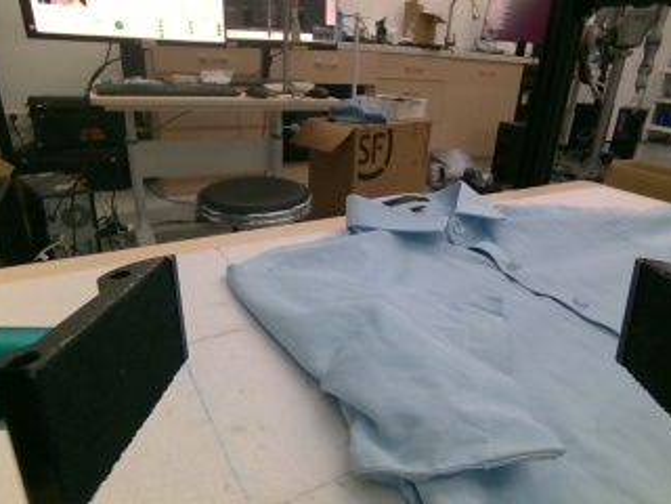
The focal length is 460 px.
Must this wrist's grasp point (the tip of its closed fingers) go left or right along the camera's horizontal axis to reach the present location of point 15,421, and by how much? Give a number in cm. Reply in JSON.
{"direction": "left", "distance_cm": 5.5}

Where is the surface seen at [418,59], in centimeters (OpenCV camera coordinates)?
(54.8, -126.6, 297.2)

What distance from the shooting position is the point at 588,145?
3.725 metres

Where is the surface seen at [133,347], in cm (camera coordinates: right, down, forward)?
(-3.4, 1.6, 7.9)

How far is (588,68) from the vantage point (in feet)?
10.896

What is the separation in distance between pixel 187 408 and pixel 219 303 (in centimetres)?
10.3

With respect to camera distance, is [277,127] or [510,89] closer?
[277,127]

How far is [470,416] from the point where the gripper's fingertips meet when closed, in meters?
0.107

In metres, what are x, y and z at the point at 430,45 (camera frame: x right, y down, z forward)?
(0.679, -1.466, 3.191)

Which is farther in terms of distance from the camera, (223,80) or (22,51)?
(22,51)

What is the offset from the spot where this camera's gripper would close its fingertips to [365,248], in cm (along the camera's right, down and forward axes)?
(1.1, -1.0, 27.6)

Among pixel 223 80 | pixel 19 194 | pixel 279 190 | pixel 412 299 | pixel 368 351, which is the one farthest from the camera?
pixel 223 80

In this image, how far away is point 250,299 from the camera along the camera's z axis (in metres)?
0.316

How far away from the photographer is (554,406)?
0.237 metres

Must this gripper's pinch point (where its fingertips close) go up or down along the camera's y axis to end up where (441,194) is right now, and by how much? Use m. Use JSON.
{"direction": "up", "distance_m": 0.074}

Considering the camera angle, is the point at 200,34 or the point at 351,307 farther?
the point at 200,34

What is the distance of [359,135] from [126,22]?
34.90 inches

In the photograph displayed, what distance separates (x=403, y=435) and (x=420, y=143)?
202.6 centimetres

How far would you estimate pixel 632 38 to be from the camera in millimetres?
3062

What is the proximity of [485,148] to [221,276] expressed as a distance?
3494 mm

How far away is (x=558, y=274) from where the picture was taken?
37.6 centimetres

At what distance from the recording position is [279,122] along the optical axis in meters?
1.998

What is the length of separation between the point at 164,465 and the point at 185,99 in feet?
4.683

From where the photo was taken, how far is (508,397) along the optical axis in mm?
220

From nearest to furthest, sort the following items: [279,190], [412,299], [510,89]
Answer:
[412,299]
[279,190]
[510,89]

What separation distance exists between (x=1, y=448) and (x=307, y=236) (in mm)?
286

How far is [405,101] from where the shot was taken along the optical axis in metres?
2.028
